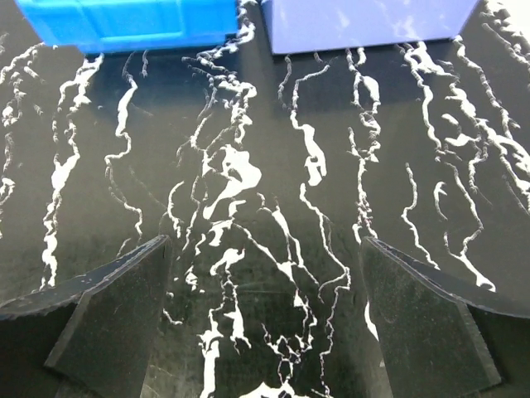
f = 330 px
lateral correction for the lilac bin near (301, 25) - 28 mm to the right
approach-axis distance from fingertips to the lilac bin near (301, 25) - 189 mm
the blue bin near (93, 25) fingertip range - 222 mm
